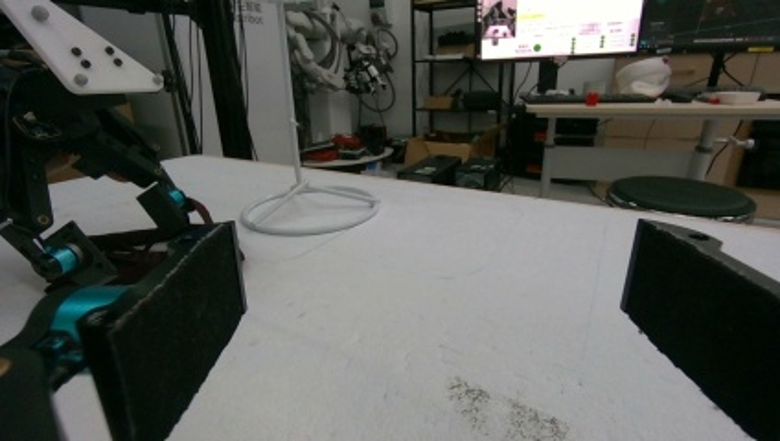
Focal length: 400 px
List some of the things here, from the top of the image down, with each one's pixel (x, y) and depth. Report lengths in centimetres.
- computer monitor: [506, 30], 158.3 cm
- cardboard box: [468, 50], 287.7 cm
- cardboard box: [431, 101], 292.2 cm
- cardboard box: [484, 146], 254.5 cm
- cardboard box: [418, 149], 246.1 cm
- white desk: [606, 164], 170.2 cm
- black round stool: [692, 197], 96.9 cm
- white wire stand: [256, 215], 39.9 cm
- white desk: [447, 313], 23.3 cm

